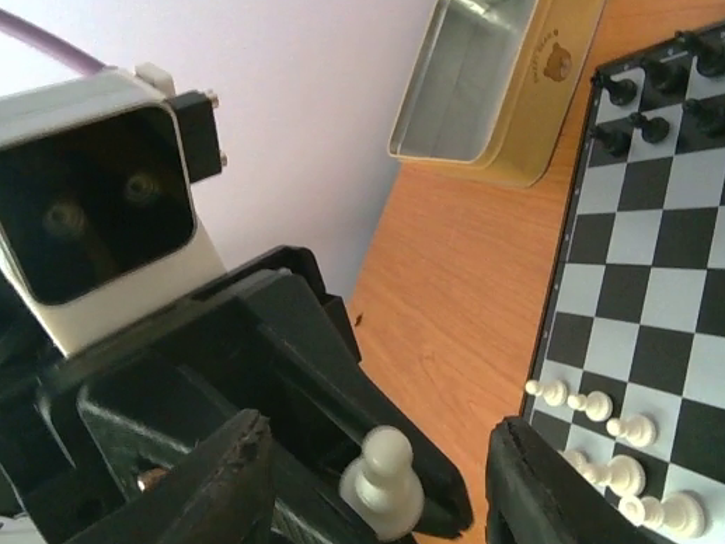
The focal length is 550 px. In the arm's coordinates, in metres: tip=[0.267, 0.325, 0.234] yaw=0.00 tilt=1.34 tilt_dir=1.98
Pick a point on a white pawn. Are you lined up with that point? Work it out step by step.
White pawn: at (380, 485)
Going straight down, the gripper lands at: (387, 435)
Gap right in the picture ≈ -0.006 m
Gap up in the picture ≈ -0.007 m
Picture right, in the arm's axes = (cos(yaw), sin(yaw)) = (cos(0.00), sin(0.00)) = (1.000, 0.000)
Picture up, in the arm's axes = (-sin(yaw), cos(yaw)) = (0.000, 1.000)
Move = gap right × picture right + gap up × picture up = -0.006 × (1.000, 0.000) + (-0.007) × (0.000, 1.000) = (-0.006, -0.007) m
Target = tip + move = (0.267, 0.325) + (-0.006, -0.007) = (0.261, 0.318) m
Length of the move = √((-0.006)² + (-0.007)²) = 0.009 m
Lined up (within 0.02 m)? 0.009 < 0.02, so yes
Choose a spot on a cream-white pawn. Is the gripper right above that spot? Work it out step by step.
Cream-white pawn: at (638, 429)
Going straight down, the gripper lands at: (387, 435)
Gap right in the picture ≈ -0.089 m (measured parallel to the ground, though from here the point appears right of the landing spot)
Gap up in the picture ≈ 0.054 m
Picture right, in the arm's axes = (cos(yaw), sin(yaw)) = (cos(0.00), sin(0.00)) = (1.000, 0.000)
Picture up, in the arm's axes = (-sin(yaw), cos(yaw)) = (0.000, 1.000)
Move = gap right × picture right + gap up × picture up = -0.089 × (1.000, 0.000) + 0.054 × (0.000, 1.000) = (-0.089, 0.054) m
Target = tip + move = (0.267, 0.325) + (-0.089, 0.054) = (0.178, 0.379) m
Length of the move = √((-0.089)² + 0.054²) = 0.104 m
Lined up (within 0.02 m)? 0.104 ≥ 0.02, so no
